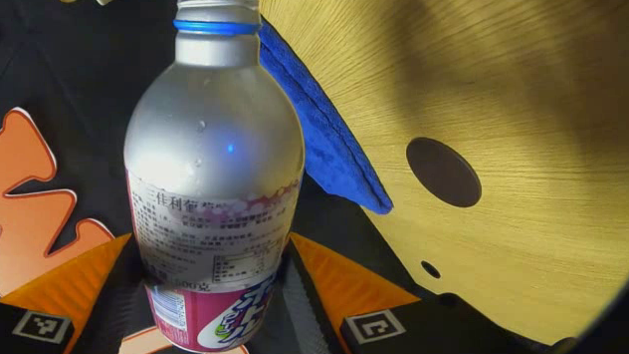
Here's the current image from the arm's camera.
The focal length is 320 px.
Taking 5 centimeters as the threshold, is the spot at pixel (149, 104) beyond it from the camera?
Yes
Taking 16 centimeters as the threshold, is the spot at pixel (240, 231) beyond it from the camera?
No
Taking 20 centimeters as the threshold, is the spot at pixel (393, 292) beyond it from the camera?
No
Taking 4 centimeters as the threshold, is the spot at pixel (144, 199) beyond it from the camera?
Yes
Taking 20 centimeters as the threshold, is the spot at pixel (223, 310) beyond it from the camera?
No
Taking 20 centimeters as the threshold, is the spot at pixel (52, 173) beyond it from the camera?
Yes
